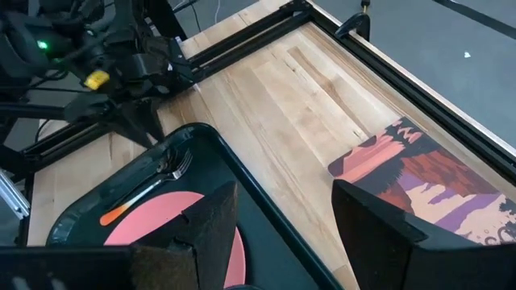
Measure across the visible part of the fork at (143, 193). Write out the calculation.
True size ≈ 19.2 cm
Edges: (103, 225), (192, 157)
Size in pixels = √((192 - 103)² + (225 - 157)²) = 112 px
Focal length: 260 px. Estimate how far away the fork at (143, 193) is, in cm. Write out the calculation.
Distance = focal length · true size / size in pixels = 260 · 19.2 / 112 = 44.6 cm
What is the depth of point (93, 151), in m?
0.57
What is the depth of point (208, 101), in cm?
56.1
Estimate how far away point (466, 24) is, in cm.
158.8
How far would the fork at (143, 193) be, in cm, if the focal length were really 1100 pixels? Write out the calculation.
Distance = focal length · true size / size in pixels = 1100 · 19.2 / 112 = 188.6 cm
